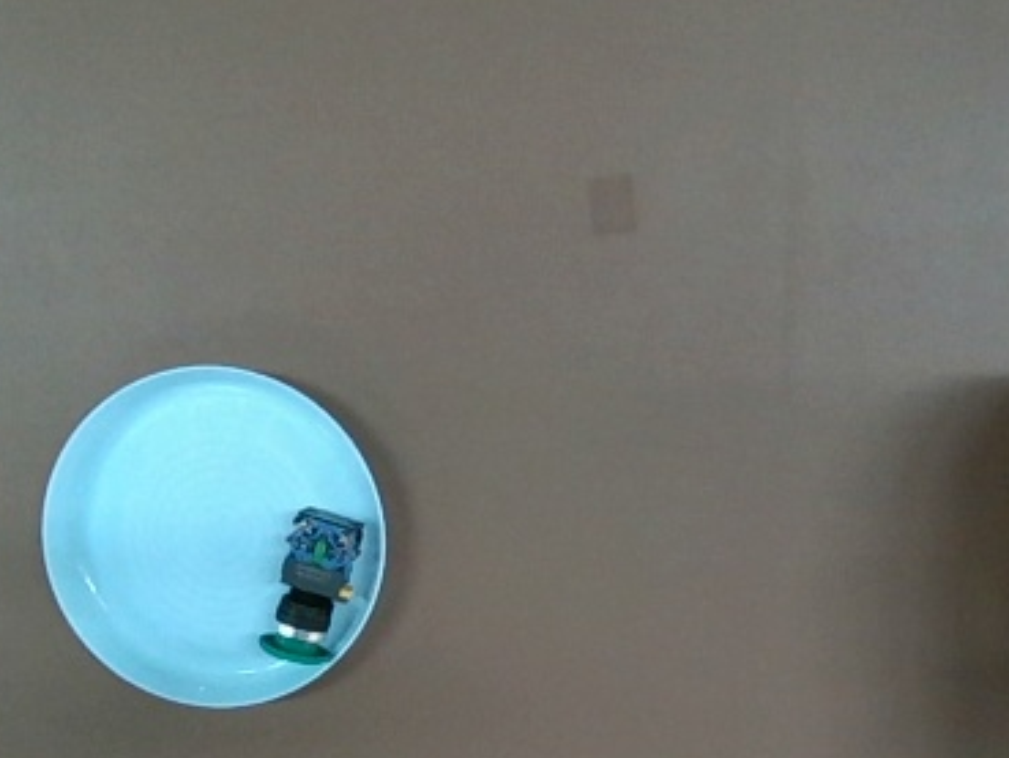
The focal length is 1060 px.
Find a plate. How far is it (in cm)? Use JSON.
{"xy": [179, 485], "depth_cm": 57.6}
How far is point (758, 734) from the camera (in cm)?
58.9
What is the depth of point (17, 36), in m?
0.552
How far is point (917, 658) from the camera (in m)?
0.582
